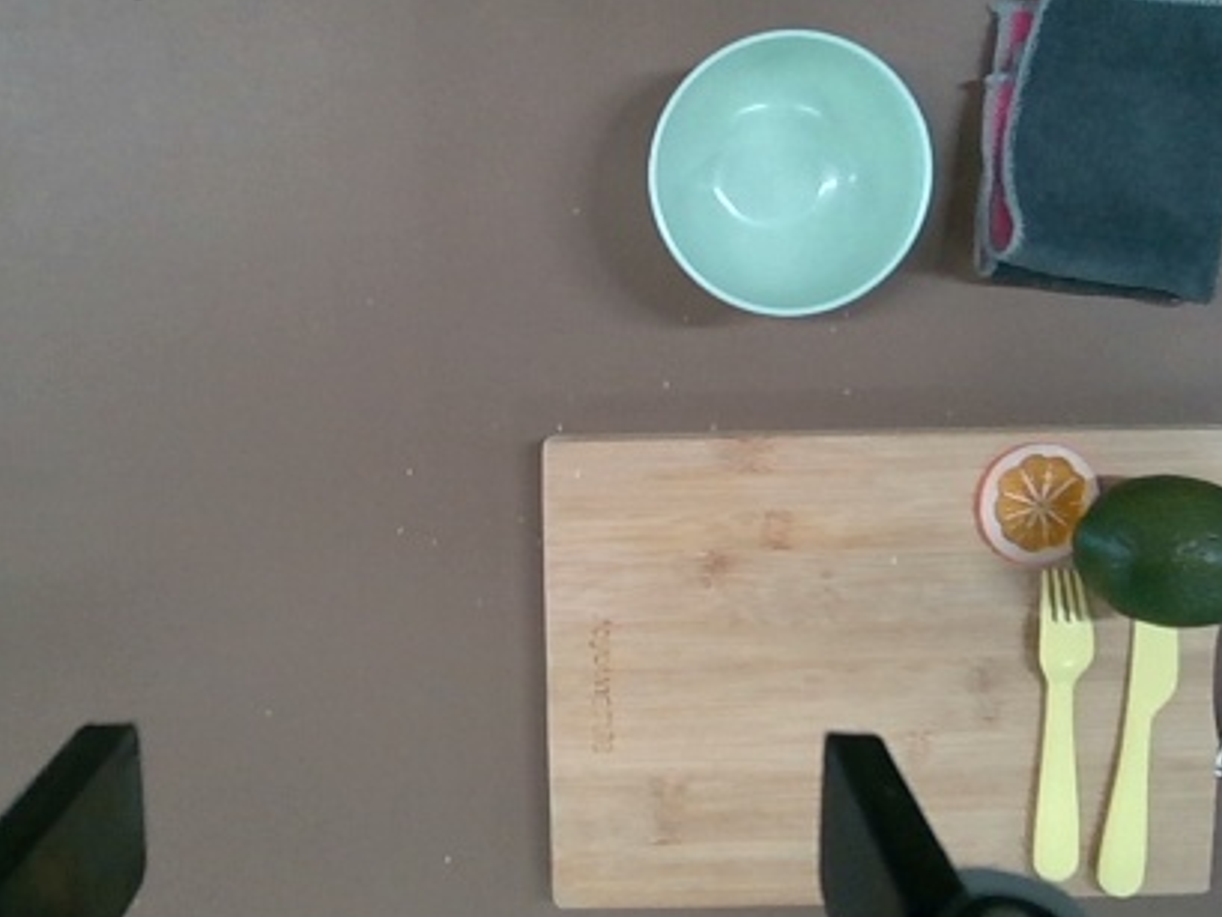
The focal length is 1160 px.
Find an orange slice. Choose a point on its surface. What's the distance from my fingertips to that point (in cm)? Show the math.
Where the fingertips would meet: at (493, 760), depth ~ 16.4 cm
Orange slice: at (1044, 485), depth ~ 53.8 cm
Forward = object depth - fingertip depth = 53.8 - 16.4 = 37.4 cm
Right of the fingertips ~ 23.2 cm
Down from the fingertips ~ 0.8 cm
Total distance = sqrt(forward**2 + right**2 + down**2) = sqrt(37.4**2 + 23.2**2 + 0.8**2) = 44.0 cm
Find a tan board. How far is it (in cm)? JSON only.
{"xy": [757, 589], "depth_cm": 54.9}
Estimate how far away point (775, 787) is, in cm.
56.2
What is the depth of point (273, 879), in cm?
58.5
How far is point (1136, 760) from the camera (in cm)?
55.5
